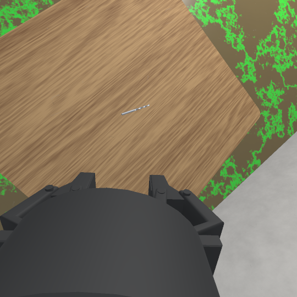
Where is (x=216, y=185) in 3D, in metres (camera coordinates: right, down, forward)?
(0.151, 0.085, 0.429)

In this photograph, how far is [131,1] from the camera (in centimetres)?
37.7

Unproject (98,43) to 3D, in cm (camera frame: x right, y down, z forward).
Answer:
(-9.4, -19.4, 35.0)

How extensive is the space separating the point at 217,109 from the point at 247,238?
434mm

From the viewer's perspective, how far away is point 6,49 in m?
0.298

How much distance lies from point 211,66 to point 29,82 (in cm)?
37.2

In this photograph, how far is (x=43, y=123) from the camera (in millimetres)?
311

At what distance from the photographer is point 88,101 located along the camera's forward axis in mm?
339

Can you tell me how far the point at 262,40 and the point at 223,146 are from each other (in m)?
0.311

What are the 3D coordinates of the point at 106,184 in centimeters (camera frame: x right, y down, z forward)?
(-7.6, 6.6, 34.4)

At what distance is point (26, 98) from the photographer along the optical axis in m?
0.305

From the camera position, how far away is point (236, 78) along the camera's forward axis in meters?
0.464

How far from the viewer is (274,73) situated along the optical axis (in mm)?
512

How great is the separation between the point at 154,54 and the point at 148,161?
0.220 meters

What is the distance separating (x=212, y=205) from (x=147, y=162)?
179 mm

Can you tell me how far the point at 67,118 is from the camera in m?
0.325

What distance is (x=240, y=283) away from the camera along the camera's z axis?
1.625 feet
